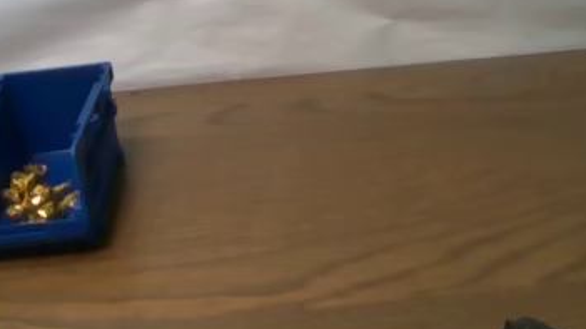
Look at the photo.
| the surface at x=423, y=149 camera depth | 478 mm. |
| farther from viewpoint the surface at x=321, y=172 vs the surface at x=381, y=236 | The surface at x=321, y=172. |
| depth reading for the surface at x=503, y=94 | 565 mm. |
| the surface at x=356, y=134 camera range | 504 mm. |
